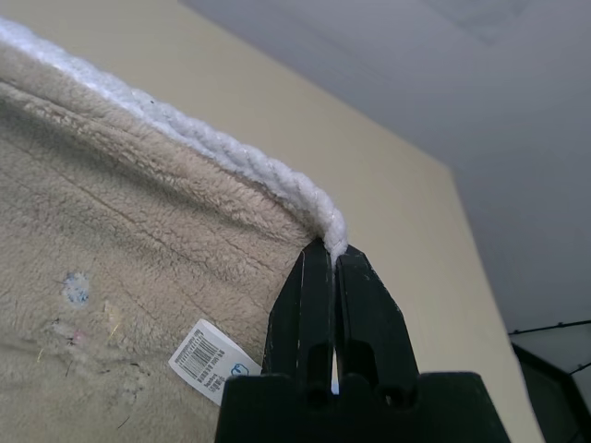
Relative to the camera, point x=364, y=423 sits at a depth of 0.060 meters.
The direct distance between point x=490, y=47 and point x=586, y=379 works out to 1.929 meters.
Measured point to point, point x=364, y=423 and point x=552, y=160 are 1.447 meters apart.
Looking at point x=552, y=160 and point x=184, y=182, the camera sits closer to point x=184, y=182.
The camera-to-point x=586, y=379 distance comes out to 1.940 meters.
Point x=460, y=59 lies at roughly 1.054 meters from the camera.
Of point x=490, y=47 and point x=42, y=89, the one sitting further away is point x=490, y=47.
